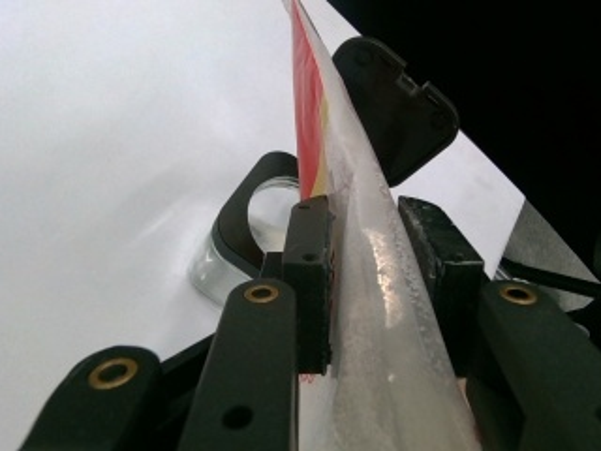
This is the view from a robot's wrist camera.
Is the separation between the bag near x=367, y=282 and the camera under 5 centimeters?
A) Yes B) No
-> B
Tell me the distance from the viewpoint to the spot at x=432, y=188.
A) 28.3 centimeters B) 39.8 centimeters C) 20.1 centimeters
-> B
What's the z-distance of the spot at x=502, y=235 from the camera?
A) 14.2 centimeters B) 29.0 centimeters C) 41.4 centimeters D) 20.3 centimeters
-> C
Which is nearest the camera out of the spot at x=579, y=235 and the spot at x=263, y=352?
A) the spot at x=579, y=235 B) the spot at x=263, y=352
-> B
